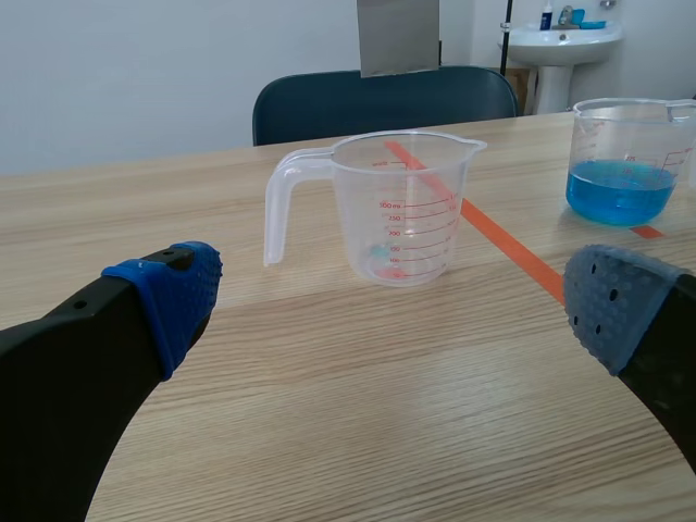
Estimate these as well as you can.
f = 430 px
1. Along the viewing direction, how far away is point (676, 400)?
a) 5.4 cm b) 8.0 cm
b) 8.0 cm
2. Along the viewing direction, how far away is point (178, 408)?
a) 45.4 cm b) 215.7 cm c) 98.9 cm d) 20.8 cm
d) 20.8 cm
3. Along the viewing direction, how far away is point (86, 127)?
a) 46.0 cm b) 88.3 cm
b) 88.3 cm
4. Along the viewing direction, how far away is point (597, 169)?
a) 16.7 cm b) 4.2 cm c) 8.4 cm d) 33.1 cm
d) 33.1 cm
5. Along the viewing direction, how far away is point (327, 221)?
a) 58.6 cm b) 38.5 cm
b) 38.5 cm
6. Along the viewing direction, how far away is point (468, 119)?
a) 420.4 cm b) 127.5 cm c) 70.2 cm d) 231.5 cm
c) 70.2 cm
